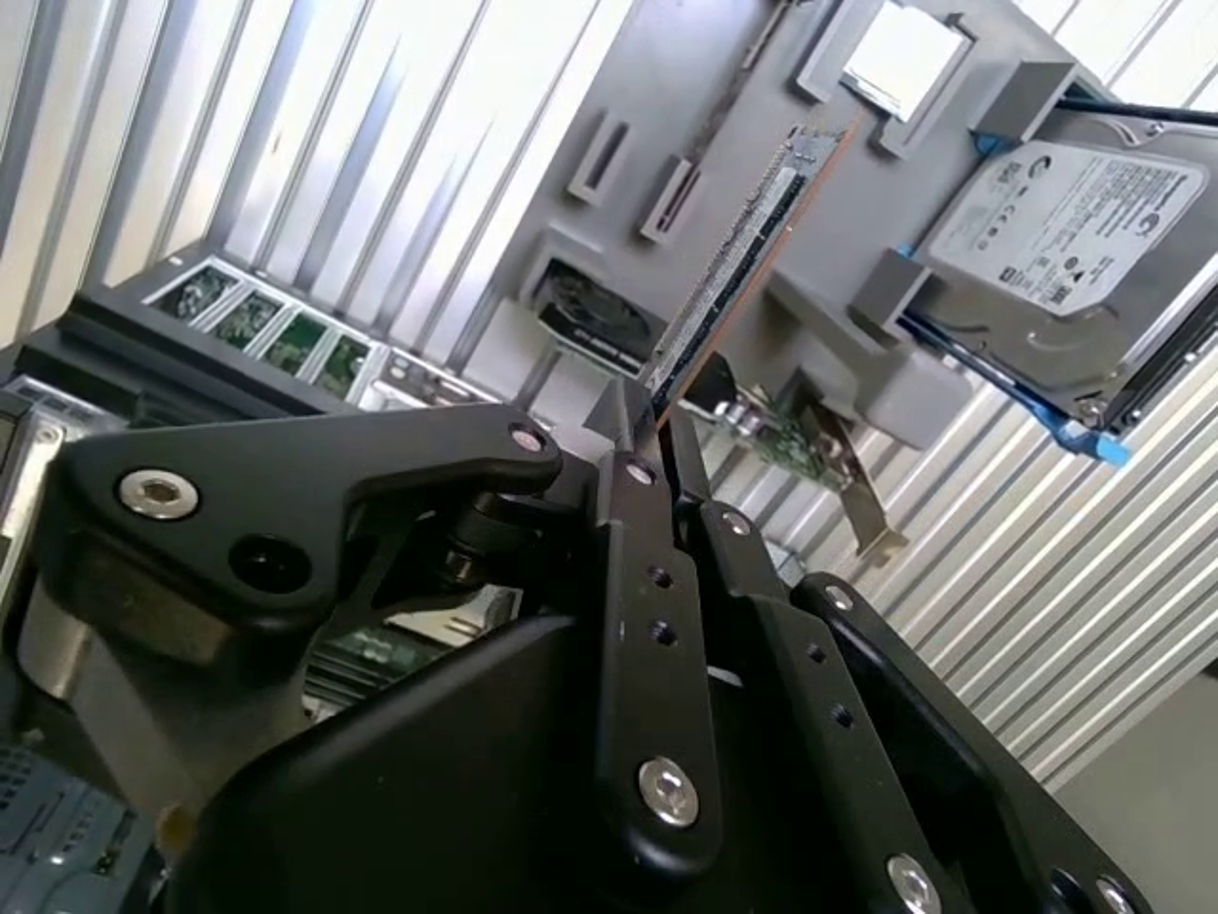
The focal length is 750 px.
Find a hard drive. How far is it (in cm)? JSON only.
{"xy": [1066, 218], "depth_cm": 28.4}
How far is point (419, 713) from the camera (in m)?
0.067
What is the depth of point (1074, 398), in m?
0.255
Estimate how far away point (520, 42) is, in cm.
31.1
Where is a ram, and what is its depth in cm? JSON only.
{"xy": [743, 258], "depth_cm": 14.0}
